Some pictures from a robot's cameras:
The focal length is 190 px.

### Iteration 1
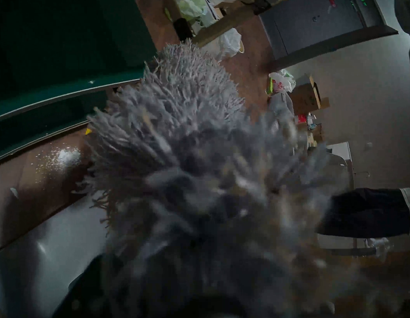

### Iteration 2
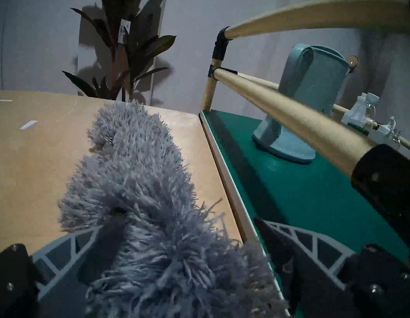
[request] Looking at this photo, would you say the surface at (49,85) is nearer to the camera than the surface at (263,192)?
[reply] Nope
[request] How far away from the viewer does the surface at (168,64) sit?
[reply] ~139.2 centimetres
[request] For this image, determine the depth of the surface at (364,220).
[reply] ~25.0 centimetres
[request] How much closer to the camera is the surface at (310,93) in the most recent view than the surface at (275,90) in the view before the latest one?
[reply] 245.4 centimetres
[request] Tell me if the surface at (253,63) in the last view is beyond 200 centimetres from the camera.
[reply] Nope
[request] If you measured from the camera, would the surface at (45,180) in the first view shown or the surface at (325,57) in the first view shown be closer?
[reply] The surface at (45,180) in the first view shown
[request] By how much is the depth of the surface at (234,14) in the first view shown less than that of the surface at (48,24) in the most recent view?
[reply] 73.2 centimetres
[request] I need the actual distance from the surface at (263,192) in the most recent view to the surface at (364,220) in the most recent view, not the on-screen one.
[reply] ~16.9 centimetres
